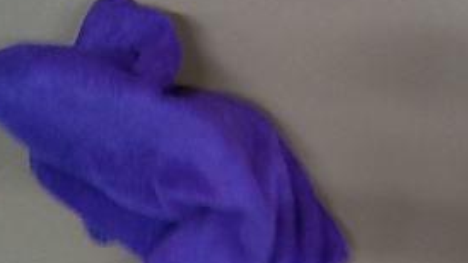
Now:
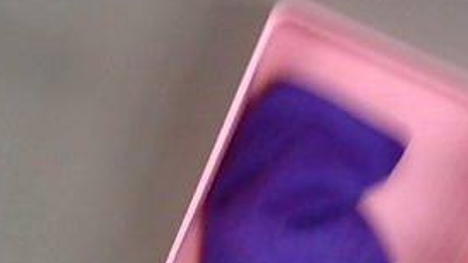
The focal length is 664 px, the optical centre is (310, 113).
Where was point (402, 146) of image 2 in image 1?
out of view
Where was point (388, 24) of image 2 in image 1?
out of view
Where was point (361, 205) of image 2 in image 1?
out of view
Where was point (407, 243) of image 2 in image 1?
out of view
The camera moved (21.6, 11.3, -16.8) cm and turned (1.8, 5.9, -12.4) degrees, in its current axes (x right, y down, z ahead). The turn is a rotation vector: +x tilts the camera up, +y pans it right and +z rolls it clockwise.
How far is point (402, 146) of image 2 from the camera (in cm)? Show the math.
In image 1: out of view, so can't triangulate
Estimated depth ≈ 54.2 cm
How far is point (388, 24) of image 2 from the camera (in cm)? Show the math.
In image 1: out of view, so can't triangulate
Estimated depth ≈ 52.3 cm
